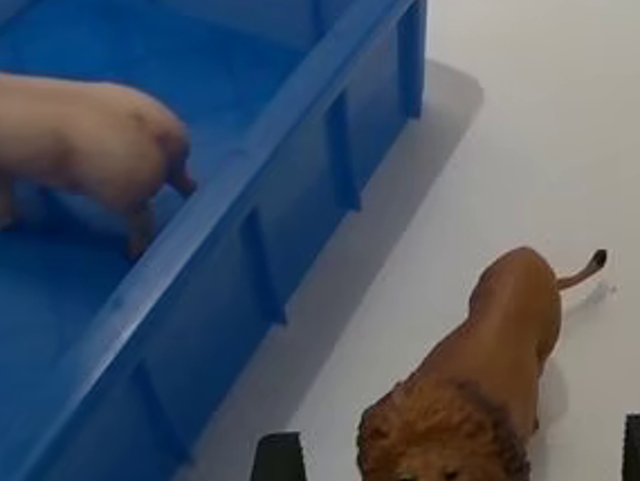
Query: How much is the distance from pixel (x=508, y=464) to pixel (x=324, y=252)?
a. 11.9 centimetres
b. 23.3 centimetres
Result: a.
Query: dist pixel (x=129, y=457) to pixel (x=371, y=93)?
a. 6.5 centimetres
b. 23.1 centimetres
c. 12.3 centimetres
Result: c.
Query: How much distance separates the camera from pixel (x=371, y=93)?
a. 26.2 centimetres
b. 54.1 centimetres
Result: a.
Query: Which object has the greater depth, pixel (x=275, y=479) or pixel (x=324, y=252)?
a. pixel (x=324, y=252)
b. pixel (x=275, y=479)
Result: a.
Query: Tell me the distance from the camera to pixel (x=333, y=203).
a. 53.9 centimetres
b. 38.0 centimetres
c. 76.5 centimetres
d. 26.8 centimetres
Result: d.
Query: need distance pixel (x=405, y=142) to pixel (x=275, y=479)
a. 44.1 centimetres
b. 27.0 centimetres
c. 16.5 centimetres
Result: c.
Query: Which one is less deep in the scene, pixel (x=405, y=142) or pixel (x=508, y=464)?
a. pixel (x=508, y=464)
b. pixel (x=405, y=142)
Result: a.
